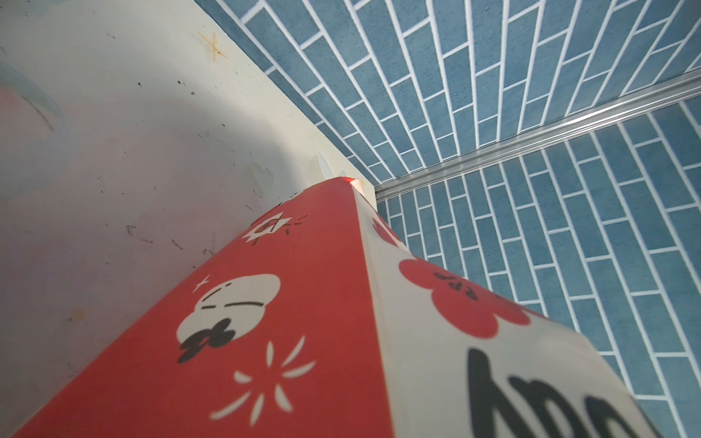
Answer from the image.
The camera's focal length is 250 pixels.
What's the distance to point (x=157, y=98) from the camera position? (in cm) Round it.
approx. 20 cm

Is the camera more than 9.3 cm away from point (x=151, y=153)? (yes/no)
yes

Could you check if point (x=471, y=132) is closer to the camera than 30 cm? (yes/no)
no

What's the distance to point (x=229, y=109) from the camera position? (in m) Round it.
approx. 0.26 m

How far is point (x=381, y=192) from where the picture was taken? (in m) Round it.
approx. 0.69 m

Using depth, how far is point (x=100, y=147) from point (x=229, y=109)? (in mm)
approx. 130 mm

